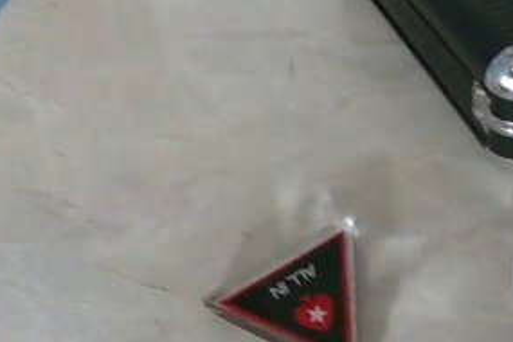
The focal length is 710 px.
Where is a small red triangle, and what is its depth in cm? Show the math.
Position in the image: (296, 303)
Edges: (211, 307), (355, 301)
Size in pixels = √((355 − 211)² + (307 − 301)²) = 144 px
Real size ≈ 5.6 cm
Depth = focal length × real size ÷ size in pixels = 710 × 5.6 ÷ 144 = 27.6 cm
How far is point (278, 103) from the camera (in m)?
0.368
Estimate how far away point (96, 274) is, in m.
0.307
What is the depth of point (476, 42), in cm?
28.6
